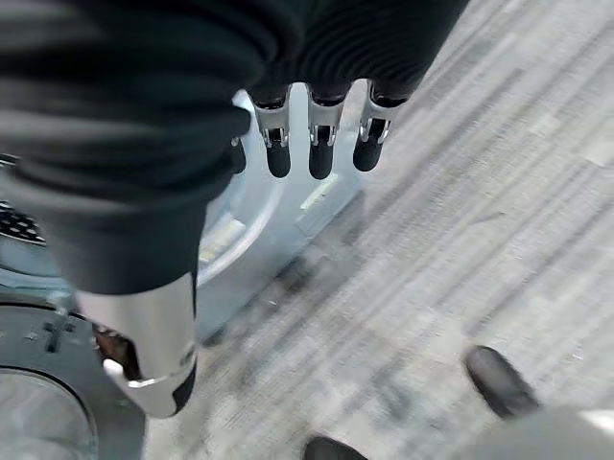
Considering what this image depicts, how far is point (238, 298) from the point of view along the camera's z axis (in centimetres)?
62.5

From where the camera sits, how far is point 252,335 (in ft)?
2.126

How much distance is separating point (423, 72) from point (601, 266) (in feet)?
2.011

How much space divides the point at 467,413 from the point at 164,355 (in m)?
0.575

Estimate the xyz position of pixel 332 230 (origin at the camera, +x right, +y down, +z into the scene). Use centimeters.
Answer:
(8.9, -2.9, 65.6)

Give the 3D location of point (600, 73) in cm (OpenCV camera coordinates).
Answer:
(58.9, -32.5, 56.2)

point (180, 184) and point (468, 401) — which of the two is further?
point (468, 401)

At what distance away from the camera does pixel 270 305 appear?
0.655 metres

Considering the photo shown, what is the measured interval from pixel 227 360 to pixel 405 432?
0.363m

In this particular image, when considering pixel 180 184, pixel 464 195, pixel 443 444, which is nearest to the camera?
pixel 180 184

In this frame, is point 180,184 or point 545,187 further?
point 545,187

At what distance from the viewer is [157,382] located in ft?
0.267

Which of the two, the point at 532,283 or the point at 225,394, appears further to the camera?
the point at 225,394

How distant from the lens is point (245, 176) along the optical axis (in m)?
0.429

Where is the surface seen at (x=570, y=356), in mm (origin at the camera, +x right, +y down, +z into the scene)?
(436, 176, 468)

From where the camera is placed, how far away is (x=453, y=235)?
570mm

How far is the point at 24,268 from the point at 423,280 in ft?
1.931

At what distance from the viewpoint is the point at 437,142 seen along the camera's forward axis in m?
0.633

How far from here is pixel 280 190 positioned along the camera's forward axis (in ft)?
1.563

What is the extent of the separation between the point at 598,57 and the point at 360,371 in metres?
0.759

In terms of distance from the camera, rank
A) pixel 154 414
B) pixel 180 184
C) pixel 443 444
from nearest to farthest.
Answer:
pixel 180 184
pixel 154 414
pixel 443 444

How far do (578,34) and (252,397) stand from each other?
98.7cm

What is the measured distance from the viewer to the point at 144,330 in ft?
0.239
